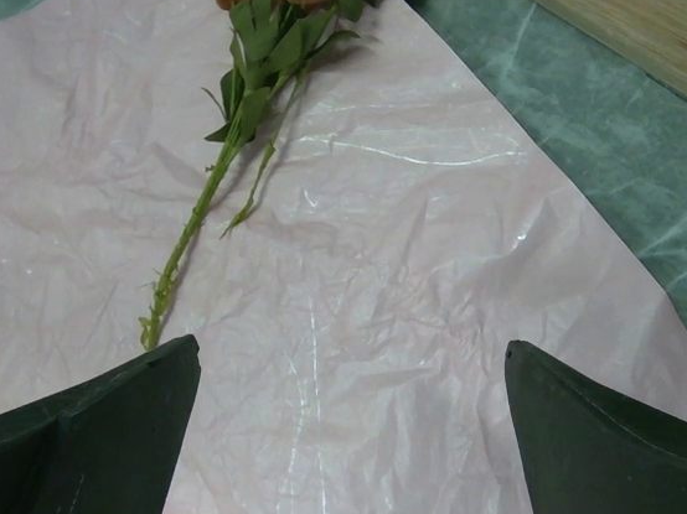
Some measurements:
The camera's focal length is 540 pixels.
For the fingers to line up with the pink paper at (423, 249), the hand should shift 0.03 m right.
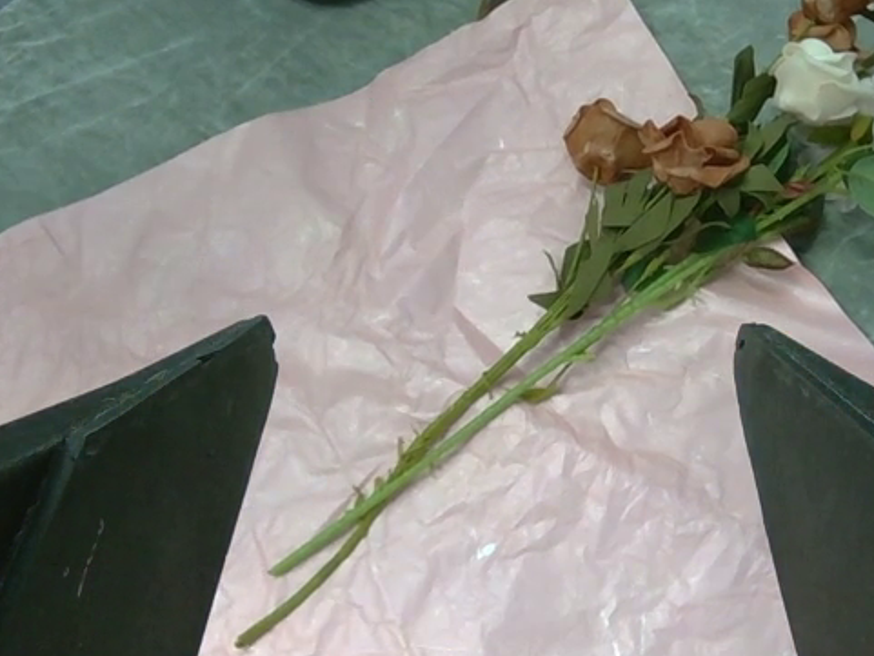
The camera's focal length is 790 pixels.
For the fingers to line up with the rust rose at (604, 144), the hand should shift 0.05 m right.
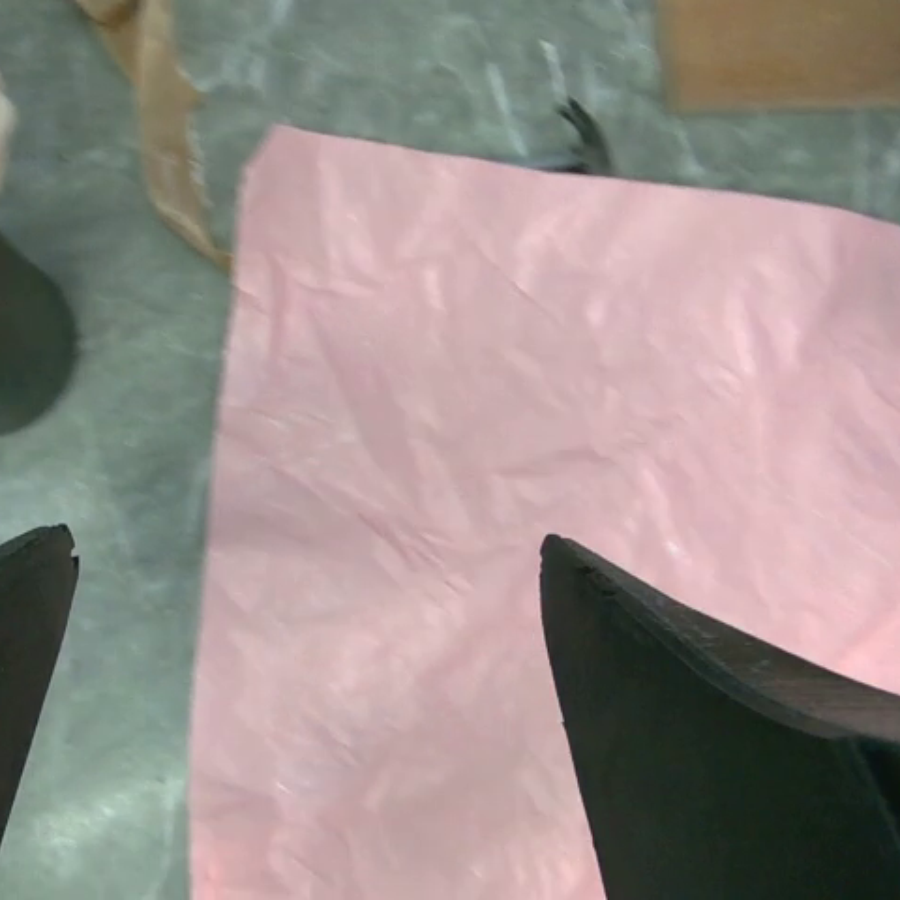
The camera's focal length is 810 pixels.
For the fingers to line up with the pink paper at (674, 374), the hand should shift 0.21 m right.
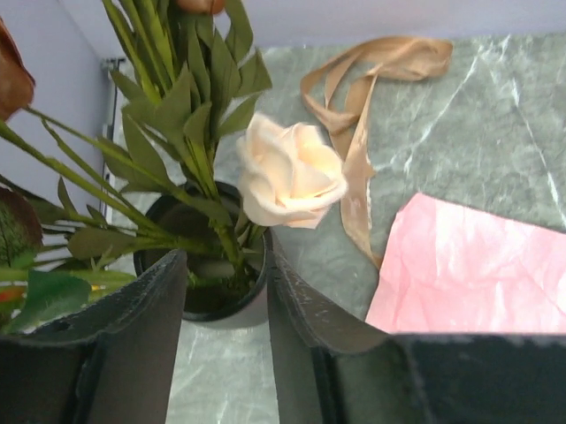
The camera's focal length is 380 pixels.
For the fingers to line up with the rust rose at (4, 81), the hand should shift 0.08 m left.
